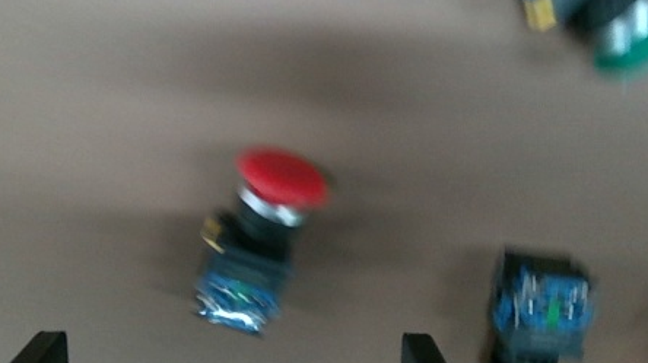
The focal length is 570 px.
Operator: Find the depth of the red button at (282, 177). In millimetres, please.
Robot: 243 millimetres.
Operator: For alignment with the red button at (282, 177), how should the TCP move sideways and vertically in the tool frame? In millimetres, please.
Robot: Right by 15 millimetres / up by 36 millimetres.
